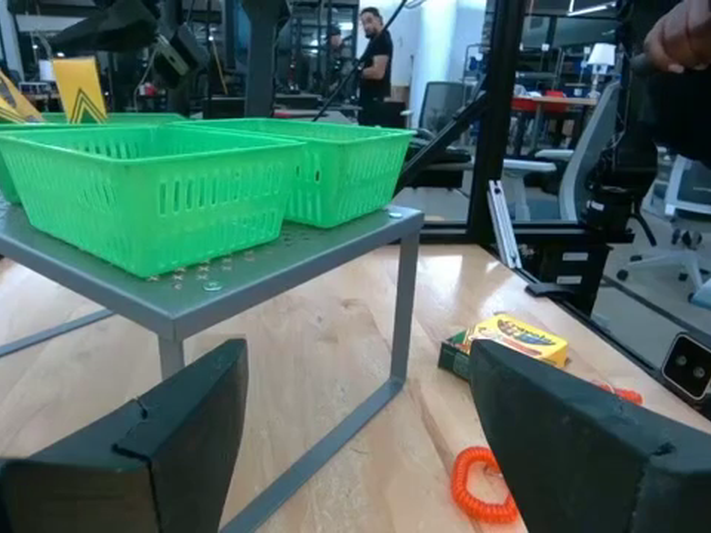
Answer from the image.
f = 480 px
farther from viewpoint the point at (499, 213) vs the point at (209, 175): the point at (499, 213)
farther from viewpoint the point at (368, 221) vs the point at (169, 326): the point at (368, 221)
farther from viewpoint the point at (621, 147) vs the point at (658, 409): the point at (621, 147)
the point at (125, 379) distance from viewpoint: 40.1 centimeters
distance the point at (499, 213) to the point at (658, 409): 40.6 centimeters
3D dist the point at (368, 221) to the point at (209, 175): 13.4 centimeters
